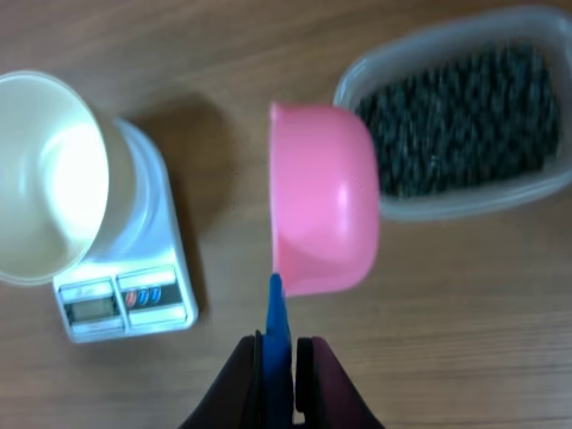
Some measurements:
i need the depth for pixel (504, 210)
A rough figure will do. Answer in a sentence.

From the viewpoint of this photo, pixel (504, 210) is 0.31 metres away.

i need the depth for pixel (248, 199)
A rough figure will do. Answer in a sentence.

From the viewpoint of this photo, pixel (248, 199) is 0.37 metres away.

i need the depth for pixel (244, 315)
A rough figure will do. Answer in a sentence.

From the viewpoint of this photo, pixel (244, 315) is 0.37 metres away.

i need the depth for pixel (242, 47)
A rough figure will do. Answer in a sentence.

From the viewpoint of this photo, pixel (242, 47) is 0.36 metres away.

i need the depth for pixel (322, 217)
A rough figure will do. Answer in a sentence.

From the viewpoint of this photo, pixel (322, 217) is 0.12 metres away.

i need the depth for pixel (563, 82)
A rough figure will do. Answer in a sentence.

From the viewpoint of this photo, pixel (563, 82) is 0.25 metres away.

